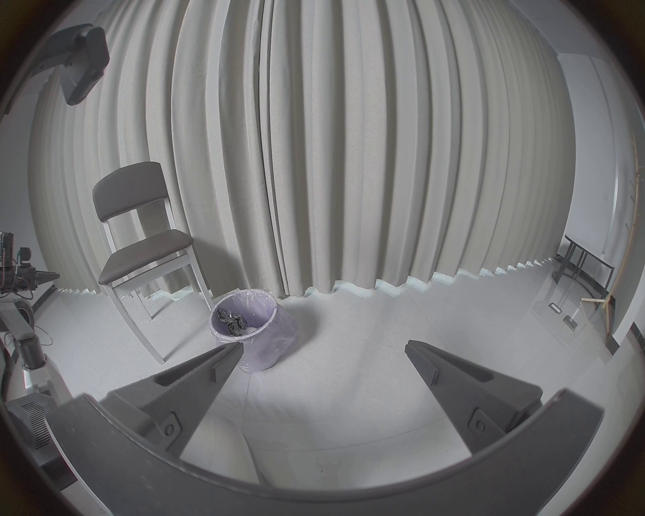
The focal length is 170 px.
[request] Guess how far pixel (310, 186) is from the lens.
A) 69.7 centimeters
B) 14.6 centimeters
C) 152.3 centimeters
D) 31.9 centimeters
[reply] A) 69.7 centimeters
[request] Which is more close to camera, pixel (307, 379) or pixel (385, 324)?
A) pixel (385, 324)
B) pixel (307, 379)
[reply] B) pixel (307, 379)
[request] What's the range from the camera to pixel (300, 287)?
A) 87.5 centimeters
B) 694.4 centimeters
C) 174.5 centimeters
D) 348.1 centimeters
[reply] A) 87.5 centimeters
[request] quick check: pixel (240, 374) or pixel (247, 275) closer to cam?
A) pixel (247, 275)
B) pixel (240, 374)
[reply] B) pixel (240, 374)
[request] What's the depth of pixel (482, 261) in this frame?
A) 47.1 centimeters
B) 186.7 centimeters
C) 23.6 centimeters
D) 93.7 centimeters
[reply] D) 93.7 centimeters
